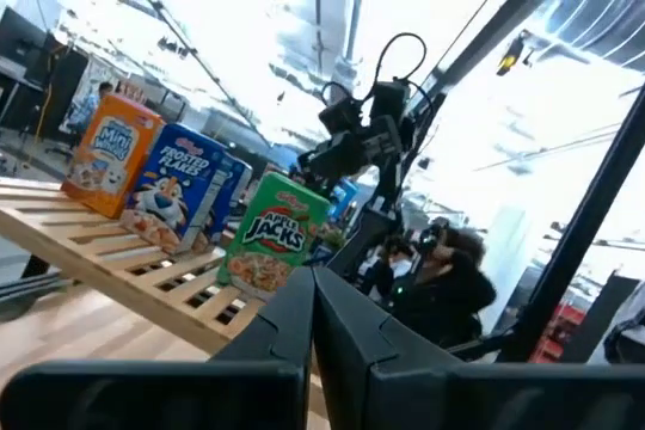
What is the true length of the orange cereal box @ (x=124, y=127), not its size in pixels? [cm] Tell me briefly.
I'd put the orange cereal box @ (x=124, y=127) at 12.3 centimetres.
